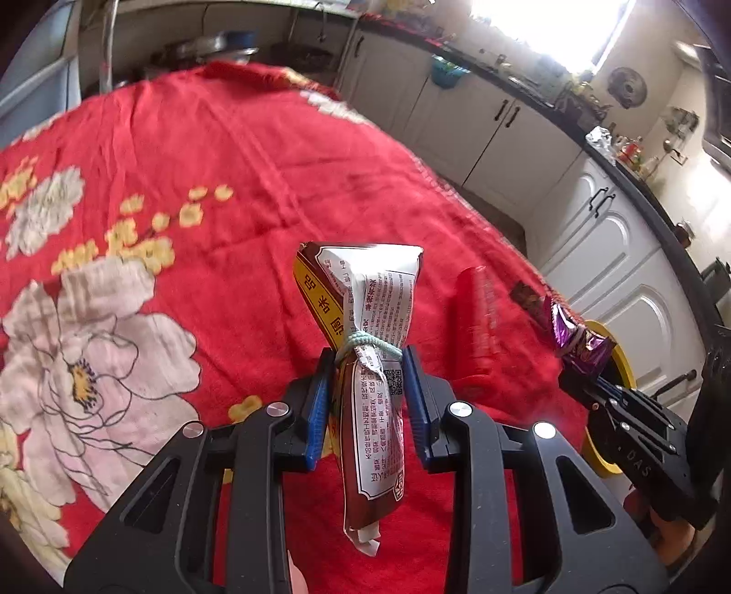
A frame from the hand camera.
Operator: Using depth, how far is the spot at <304, 449> from the spot at <485, 336>?
1. 21.9 centimeters
2. 12.9 centimeters
Robot: 2
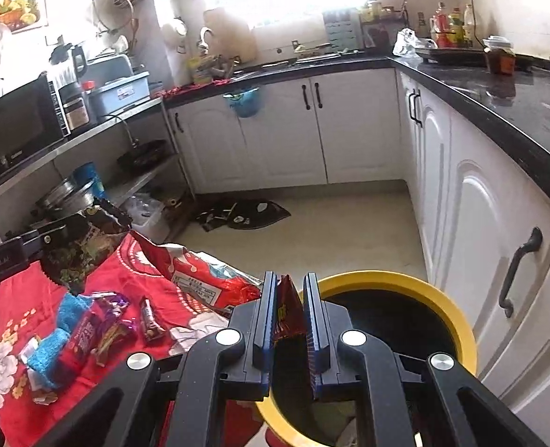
Operator: Using depth, how far is the spot at <359, 342> from the spot at <148, 339>?
1. 31.9 centimeters
2. 15.0 centimeters
3. 67.8 centimeters
Robot: 1
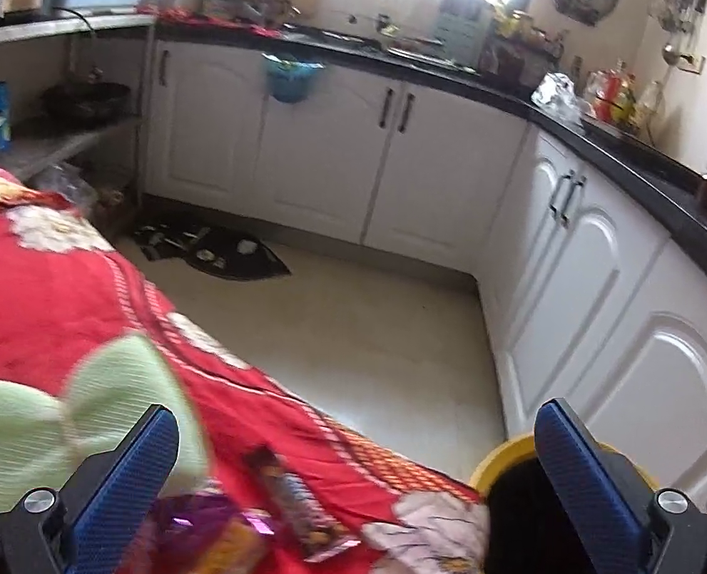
Operator: Using depth, how far is the spot at <33, 156> from the spot at <384, 326>?
1. 113.5 centimeters
2. 66.1 centimeters
3. 22.5 centimeters
4. 38.6 centimeters
Robot: 1
